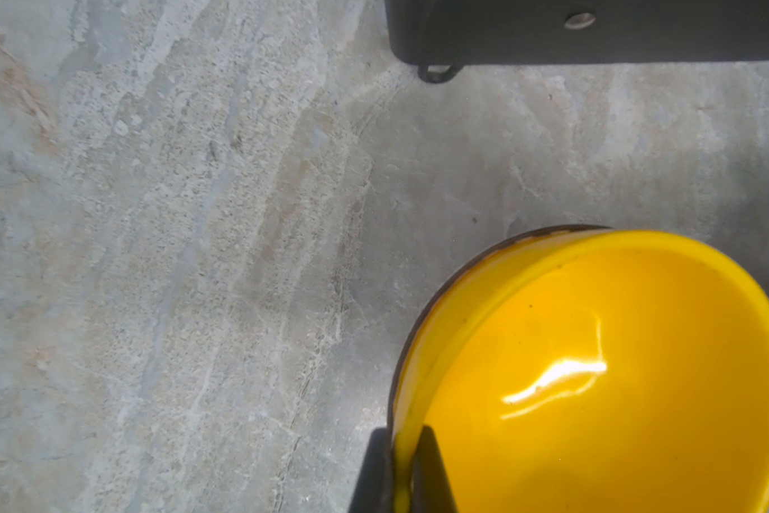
vertical gripper-frame offset to the rack located at <593, 21>? Roughly is fine. Reply in plain English.
In the gripper frame, the vertical correction needed to align with the rack located at <593, 21> is 9 cm up.

What's the lateral misalignment of the rack located at <593, 21> relative to the jaws? Roughly is fine. Reply in plain English.
The off-center distance of the rack located at <593, 21> from the gripper centerline is 6 cm to the right.

Determine how far the end effector tips are from the yellow bowl located at <596, 374>. Roughly is fine. Reply in plain English.
The gap between the jaw tips and the yellow bowl located at <596, 374> is about 8 cm.

How much further along its pointing direction must the tool tip go to reach the level of the rack located at <593, 21>? Roughly is fine. Reply in plain English.
Depth-wise, along the approach, the rack located at <593, 21> lies in front of the fingers by 6 cm.

